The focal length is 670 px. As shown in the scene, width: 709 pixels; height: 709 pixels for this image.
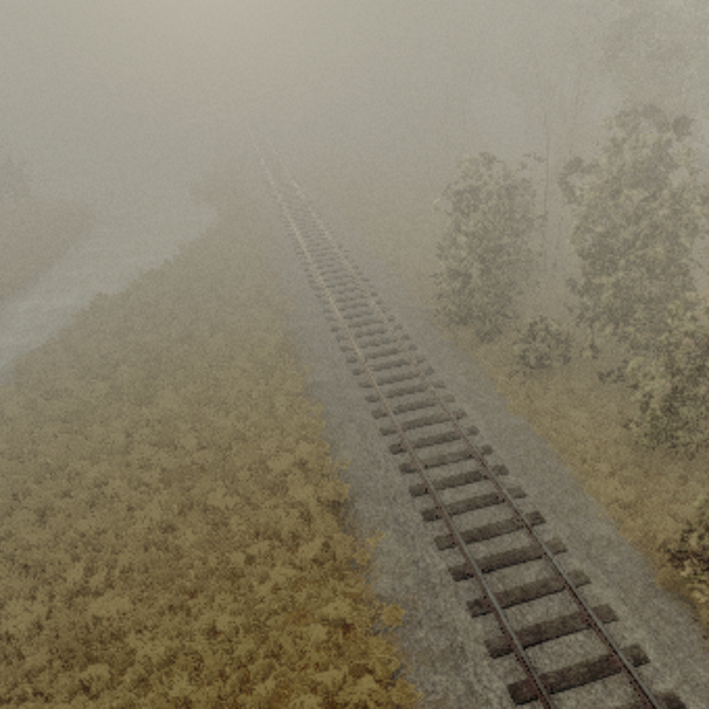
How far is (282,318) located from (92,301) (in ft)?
32.9

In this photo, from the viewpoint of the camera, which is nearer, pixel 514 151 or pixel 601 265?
pixel 601 265

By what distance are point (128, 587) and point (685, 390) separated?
13.5 metres

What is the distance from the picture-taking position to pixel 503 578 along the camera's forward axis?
42.4 ft

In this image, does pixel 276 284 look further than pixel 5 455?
Yes

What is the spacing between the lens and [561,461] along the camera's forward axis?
16660 millimetres

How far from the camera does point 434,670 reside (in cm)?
1139

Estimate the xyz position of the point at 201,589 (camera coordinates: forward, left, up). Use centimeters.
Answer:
(1472, 335, -522)

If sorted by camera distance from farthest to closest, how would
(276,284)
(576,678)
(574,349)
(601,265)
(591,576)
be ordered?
(276,284) > (574,349) > (601,265) > (591,576) > (576,678)

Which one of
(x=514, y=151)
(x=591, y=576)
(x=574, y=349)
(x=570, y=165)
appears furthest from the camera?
(x=514, y=151)

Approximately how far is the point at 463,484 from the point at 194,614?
672 cm

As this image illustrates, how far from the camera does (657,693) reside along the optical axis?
10.2 meters

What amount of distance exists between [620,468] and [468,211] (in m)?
11.1

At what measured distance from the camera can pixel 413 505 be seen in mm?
15421

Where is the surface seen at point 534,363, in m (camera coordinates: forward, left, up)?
(20.52, -5.69, -0.34)

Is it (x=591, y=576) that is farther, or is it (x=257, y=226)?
(x=257, y=226)

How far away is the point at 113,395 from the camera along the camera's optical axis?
23.6m

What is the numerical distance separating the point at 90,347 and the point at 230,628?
1756 centimetres

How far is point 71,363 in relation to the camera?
2643cm

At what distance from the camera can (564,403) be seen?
18.8 m
